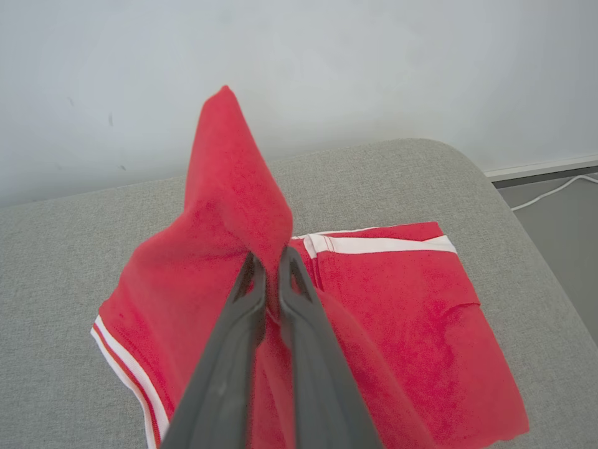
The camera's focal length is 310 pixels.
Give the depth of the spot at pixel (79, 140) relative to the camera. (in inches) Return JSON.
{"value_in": 15.9}
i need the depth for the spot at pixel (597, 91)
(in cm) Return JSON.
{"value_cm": 46.3}
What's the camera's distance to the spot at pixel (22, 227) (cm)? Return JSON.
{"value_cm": 30.3}
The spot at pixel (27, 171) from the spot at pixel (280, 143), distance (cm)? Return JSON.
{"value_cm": 38.3}
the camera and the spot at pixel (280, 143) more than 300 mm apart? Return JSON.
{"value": true}
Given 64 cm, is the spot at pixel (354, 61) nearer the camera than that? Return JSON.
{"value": true}
